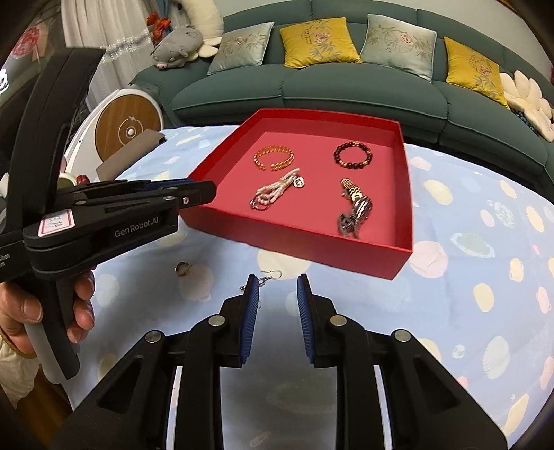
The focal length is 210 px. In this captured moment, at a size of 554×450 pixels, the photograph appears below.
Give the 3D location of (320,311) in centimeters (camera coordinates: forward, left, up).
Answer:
(8.8, -1.9, -3.9)

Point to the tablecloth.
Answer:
[467, 311]

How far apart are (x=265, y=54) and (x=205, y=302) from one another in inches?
56.87

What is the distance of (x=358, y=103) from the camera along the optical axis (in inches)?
27.10

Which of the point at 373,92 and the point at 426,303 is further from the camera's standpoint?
the point at 373,92

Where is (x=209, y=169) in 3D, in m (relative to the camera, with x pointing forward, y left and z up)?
(0.268, 0.090, 0.074)

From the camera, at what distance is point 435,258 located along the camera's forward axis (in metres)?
0.174

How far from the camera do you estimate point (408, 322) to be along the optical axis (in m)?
0.143

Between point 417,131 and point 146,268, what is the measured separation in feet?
3.238

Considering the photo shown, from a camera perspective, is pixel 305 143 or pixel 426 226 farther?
pixel 305 143

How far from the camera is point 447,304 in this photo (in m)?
0.142

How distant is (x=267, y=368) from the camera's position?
0.462 feet

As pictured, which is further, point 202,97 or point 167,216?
point 202,97

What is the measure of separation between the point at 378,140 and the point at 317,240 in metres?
0.243

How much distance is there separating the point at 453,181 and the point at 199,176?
365 mm

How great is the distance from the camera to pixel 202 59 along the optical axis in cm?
108.8

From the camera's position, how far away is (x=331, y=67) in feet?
2.592

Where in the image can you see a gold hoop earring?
[182,267]

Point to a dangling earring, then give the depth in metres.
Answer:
(265,278), 0.195 metres

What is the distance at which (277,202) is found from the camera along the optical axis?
10.06 inches
